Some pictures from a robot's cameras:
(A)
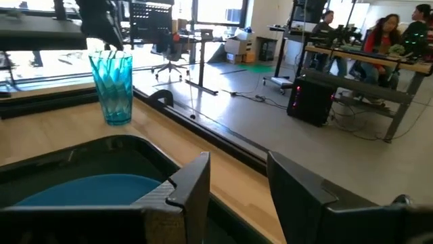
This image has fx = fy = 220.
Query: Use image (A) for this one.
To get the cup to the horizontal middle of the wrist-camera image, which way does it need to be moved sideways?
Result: Right.
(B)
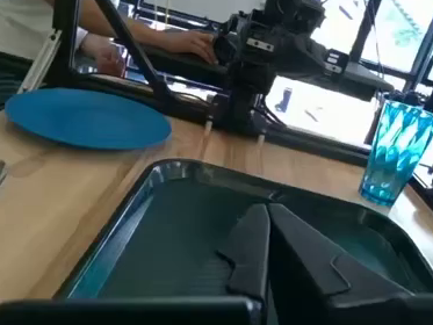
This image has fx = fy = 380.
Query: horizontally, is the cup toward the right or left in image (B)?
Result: Right.
